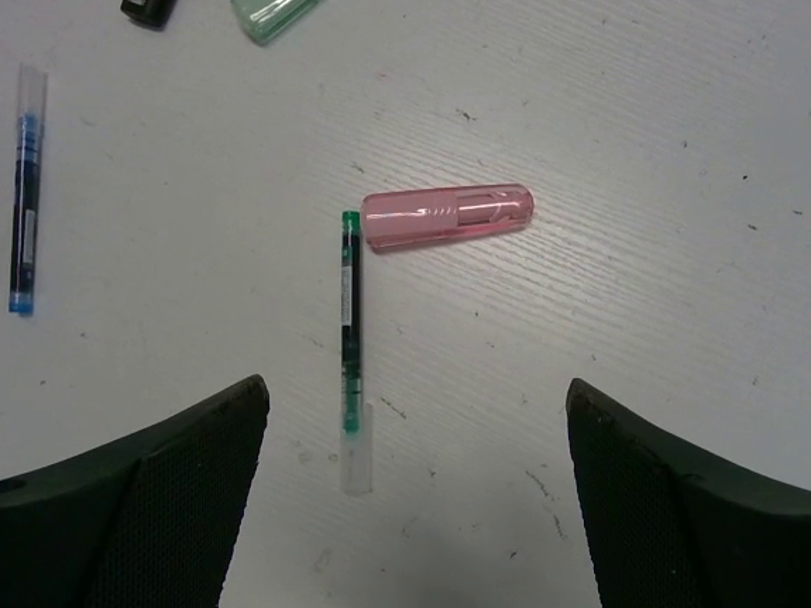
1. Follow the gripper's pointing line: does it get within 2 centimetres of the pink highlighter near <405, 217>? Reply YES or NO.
NO
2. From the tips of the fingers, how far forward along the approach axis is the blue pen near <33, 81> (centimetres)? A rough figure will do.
23 centimetres
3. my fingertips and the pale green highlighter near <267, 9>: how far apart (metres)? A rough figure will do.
0.25 metres
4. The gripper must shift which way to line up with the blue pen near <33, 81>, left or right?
Left
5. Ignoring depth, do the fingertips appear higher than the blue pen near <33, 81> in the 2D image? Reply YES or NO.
NO
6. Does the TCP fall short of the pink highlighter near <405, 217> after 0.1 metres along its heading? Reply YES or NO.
YES
